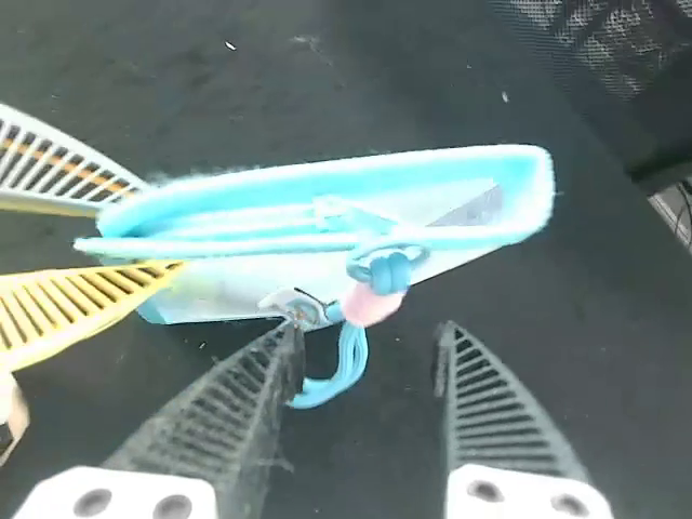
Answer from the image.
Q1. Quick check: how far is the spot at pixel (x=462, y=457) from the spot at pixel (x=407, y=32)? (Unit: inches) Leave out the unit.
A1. 16.6

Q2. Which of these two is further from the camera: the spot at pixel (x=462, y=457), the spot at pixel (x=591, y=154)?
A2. spot at pixel (x=591, y=154)

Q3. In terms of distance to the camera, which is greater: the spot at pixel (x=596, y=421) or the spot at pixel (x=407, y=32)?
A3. spot at pixel (x=407, y=32)

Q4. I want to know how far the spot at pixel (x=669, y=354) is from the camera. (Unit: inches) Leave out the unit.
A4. 15.2

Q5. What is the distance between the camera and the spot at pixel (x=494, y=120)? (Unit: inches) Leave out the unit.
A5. 16.8

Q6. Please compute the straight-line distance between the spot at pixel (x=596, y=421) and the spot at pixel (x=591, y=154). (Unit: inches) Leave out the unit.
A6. 9.0

